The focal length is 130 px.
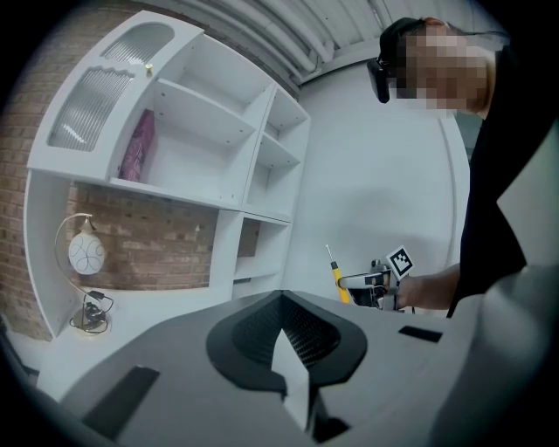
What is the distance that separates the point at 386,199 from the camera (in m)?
0.54

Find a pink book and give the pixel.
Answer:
(141, 147)

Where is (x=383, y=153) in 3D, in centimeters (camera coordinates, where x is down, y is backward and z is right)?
(-38.7, -55.7, 56.1)

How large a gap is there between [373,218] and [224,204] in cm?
67.3

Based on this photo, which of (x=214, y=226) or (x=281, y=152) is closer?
(x=281, y=152)

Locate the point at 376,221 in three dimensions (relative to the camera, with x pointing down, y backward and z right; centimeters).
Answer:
(-1.4, -56.8, 47.6)

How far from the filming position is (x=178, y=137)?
0.44 m

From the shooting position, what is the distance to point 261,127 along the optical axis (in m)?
0.46

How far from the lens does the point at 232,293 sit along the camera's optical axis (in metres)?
0.72

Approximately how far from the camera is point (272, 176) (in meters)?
0.81

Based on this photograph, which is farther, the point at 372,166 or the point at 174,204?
the point at 372,166

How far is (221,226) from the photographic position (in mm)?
576

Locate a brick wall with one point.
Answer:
(148,239)

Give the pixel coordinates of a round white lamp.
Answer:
[88,254]

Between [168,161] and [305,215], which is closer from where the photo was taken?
[168,161]

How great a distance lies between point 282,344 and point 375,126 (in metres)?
1.25

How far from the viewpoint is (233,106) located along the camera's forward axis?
0.57 metres

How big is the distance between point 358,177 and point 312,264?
57.8cm

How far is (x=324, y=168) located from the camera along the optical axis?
79.6cm

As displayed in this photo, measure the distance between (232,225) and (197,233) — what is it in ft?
0.98
